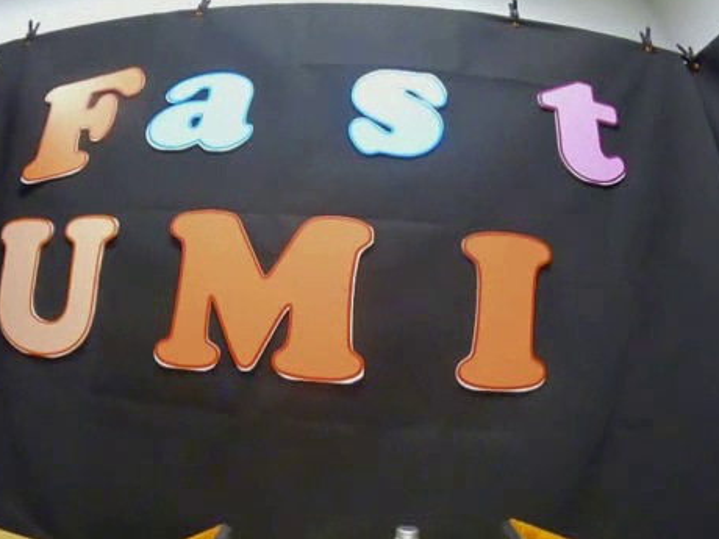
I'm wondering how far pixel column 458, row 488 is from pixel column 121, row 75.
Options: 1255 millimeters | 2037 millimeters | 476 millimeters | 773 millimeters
1255 millimeters

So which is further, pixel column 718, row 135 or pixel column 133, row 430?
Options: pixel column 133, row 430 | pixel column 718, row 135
pixel column 718, row 135

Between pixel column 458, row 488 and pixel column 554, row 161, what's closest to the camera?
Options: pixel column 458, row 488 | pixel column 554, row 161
pixel column 458, row 488

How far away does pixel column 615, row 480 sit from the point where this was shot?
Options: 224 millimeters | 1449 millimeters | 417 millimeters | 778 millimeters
778 millimeters

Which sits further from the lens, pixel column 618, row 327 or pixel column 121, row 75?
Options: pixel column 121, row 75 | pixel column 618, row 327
pixel column 121, row 75

